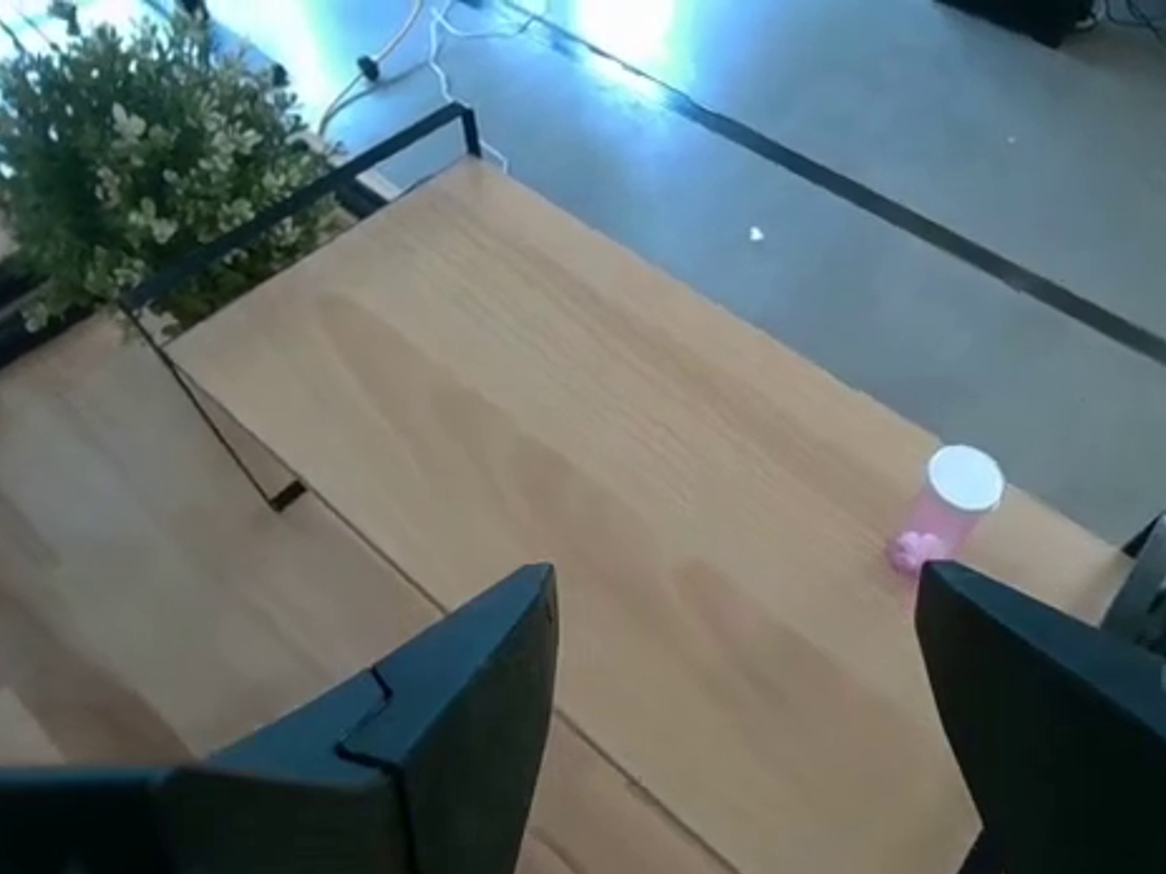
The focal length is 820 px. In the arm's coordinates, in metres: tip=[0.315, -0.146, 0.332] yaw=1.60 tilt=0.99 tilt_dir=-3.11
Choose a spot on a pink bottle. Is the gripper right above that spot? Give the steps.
Pink bottle: pixel (943, 512)
Where the gripper would land: (714, 861)
Error right in the picture ≈ 0.082 m
Error up in the picture ≈ 0.104 m
Picture right, in the arm's axes = (cos(yaw), sin(yaw)) = (cos(1.60), sin(1.60)) = (-0.029, 1.000)
Picture up, in the arm's axes = (-sin(yaw), cos(yaw)) = (-1.000, -0.029)
Move = error right · picture right + error up · picture up = 0.082 · (-0.029, 1.000) + 0.104 · (-1.000, -0.029) = (-0.106, 0.079) m
Target = tip + move = (0.315, -0.146) + (-0.106, 0.079) = (0.209, -0.067) m
Length of the move = √((-0.106)² + 0.079²) = 0.132 m
Lined up (within 0.02 m)? 0.132 ≥ 0.02, so no
